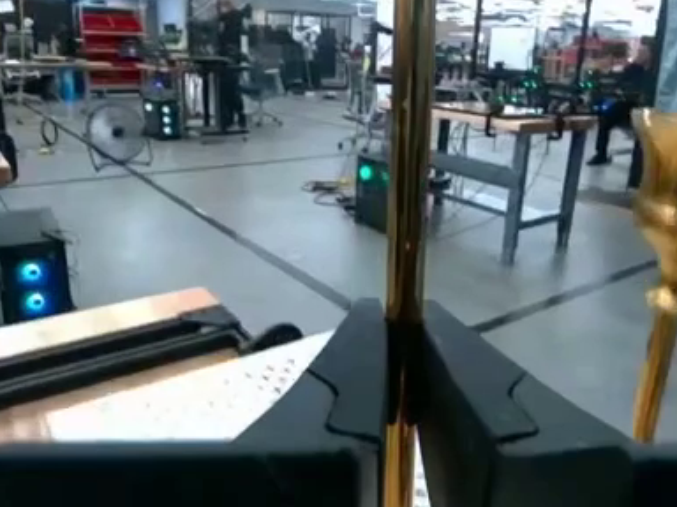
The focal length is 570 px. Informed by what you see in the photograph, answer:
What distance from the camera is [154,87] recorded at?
5.737 meters

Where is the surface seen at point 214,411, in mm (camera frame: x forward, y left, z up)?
(332, 71, -90)

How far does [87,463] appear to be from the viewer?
0.113 feet

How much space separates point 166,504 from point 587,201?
5.057 m

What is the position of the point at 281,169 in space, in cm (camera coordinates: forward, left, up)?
(515.1, 51.5, 76.2)

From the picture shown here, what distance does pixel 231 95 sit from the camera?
19.234 feet

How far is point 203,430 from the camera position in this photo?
1.035 ft

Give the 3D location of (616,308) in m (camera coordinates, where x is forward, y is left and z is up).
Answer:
(2.772, -1.362, -0.271)

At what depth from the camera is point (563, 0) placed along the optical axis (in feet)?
12.248

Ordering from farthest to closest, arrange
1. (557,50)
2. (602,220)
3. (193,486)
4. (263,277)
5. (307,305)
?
(602,220) → (557,50) → (263,277) → (307,305) → (193,486)

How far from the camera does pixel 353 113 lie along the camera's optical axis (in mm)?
5960

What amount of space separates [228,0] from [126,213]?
2774 mm

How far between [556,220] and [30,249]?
113.98 inches

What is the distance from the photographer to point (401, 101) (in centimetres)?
8.8

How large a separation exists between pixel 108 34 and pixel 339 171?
111.08 inches

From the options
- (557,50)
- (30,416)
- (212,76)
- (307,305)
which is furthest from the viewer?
(212,76)

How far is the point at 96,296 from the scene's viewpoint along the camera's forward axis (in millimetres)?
2681

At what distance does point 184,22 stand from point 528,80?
12.380 ft

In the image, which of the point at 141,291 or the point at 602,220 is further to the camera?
the point at 602,220

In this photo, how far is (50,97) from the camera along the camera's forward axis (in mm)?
5865

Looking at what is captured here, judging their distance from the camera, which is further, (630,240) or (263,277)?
(630,240)

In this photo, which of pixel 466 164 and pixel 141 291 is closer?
pixel 141 291

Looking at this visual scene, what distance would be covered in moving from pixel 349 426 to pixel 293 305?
2636 millimetres
